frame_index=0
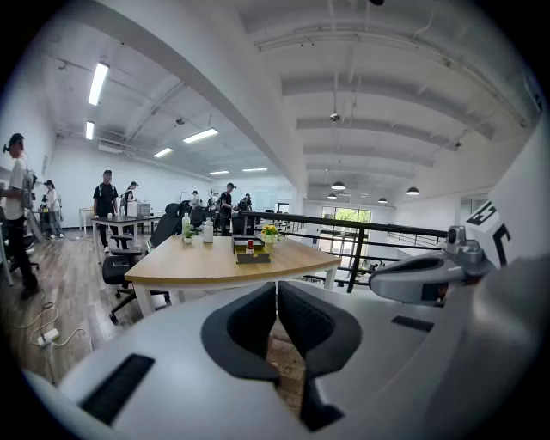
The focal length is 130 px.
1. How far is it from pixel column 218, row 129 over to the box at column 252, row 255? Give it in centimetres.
457
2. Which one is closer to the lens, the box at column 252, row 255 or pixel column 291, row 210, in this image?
box at column 252, row 255
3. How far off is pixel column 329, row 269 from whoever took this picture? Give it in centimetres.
81
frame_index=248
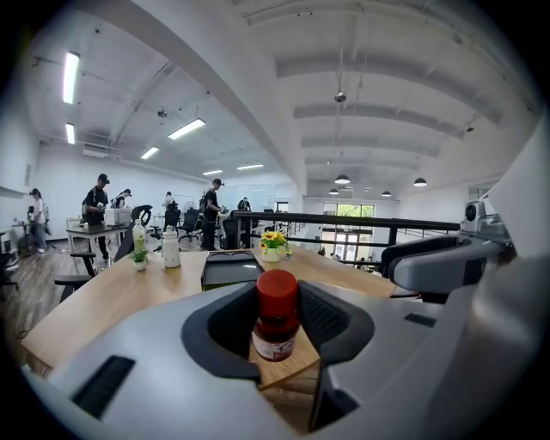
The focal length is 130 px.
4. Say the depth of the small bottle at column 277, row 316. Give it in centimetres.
9
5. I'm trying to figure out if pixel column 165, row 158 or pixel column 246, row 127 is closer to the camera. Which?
pixel column 246, row 127
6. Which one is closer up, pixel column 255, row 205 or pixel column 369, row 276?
pixel column 369, row 276
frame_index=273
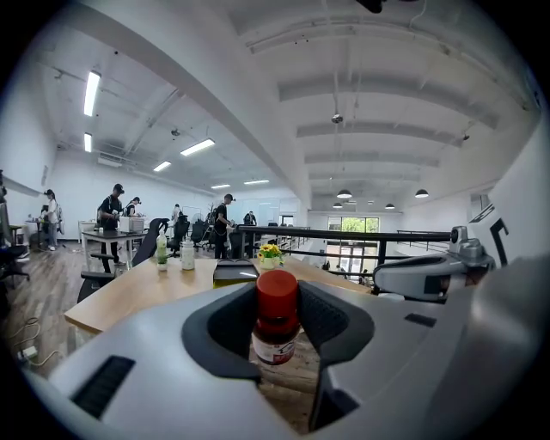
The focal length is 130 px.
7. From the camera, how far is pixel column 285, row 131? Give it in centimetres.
264
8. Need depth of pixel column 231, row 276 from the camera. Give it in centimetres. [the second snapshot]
39
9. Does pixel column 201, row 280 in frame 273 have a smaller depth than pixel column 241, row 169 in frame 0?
Yes.
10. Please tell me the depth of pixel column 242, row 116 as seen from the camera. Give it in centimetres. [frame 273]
124
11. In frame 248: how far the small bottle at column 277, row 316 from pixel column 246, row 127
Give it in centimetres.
198
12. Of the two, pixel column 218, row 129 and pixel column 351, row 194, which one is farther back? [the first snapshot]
pixel column 351, row 194
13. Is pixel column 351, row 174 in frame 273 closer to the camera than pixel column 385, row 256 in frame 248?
No.
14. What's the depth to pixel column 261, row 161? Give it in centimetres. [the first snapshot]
574
